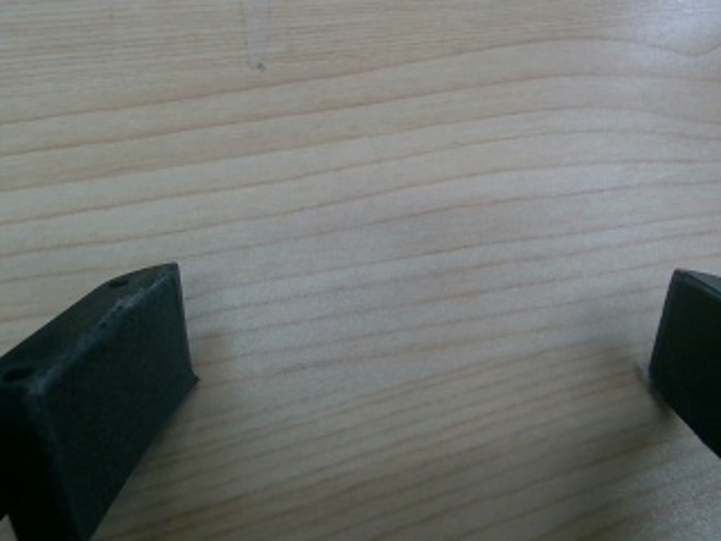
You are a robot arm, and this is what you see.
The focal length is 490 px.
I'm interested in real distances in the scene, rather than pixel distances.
1. Q: distance between the spot at pixel (88,264) and the spot at pixel (692,237)? A rough figure will do.
~138 mm.
2. Q: distance between the spot at pixel (526,255) and the spot at pixel (487,350)? A rough figure will do.
~24 mm.
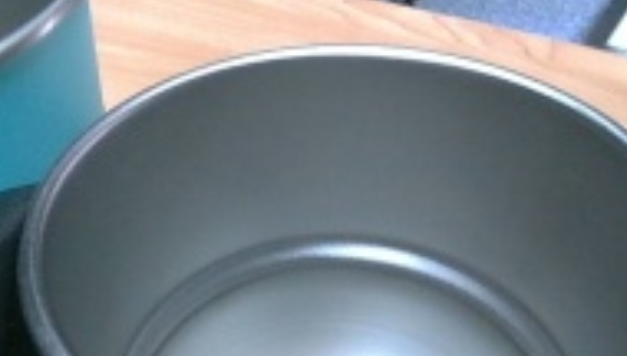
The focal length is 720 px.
3. Q: distance between the spot at pixel (80,1) and the spot at pixel (387,301)? A rough figure will do.
~78 mm.
4. Q: distance between the spot at pixel (311,21) and the spot at pixel (57,113)? A rough figure will do.
~312 mm.
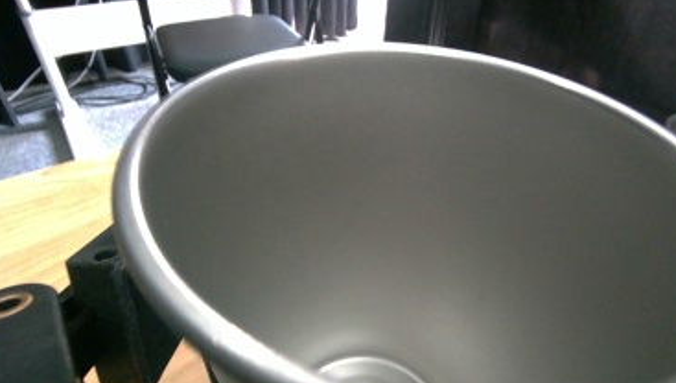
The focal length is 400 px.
5. Q: distance between the spot at pixel (81,94) and the spot at pixel (268,43)? A rough figure will do.
~1131 mm.
6. Q: distance between the spot at pixel (32,129) and the spot at pixel (433,19)? A rough figure will do.
~1513 mm.
